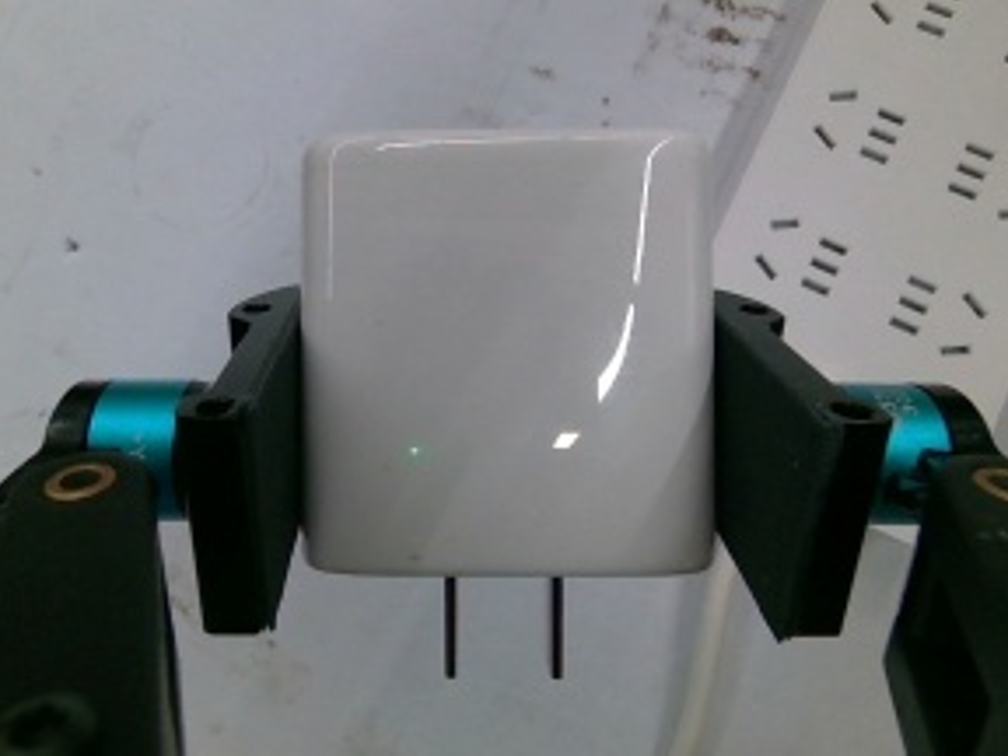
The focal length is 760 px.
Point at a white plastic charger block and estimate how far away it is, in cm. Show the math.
Location: (509, 285)
Edges: (507, 134), (507, 572)
Apparent size = 572 - 134 = 438 px
True size ~ 5.1 cm
Depth = focal length * true size / apparent size = 760 * 5.1 / 438 = 8.8 cm
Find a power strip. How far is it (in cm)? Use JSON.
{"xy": [922, 173], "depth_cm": 21.1}
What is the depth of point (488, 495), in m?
0.088
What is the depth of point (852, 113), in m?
0.216
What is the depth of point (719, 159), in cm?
24.6
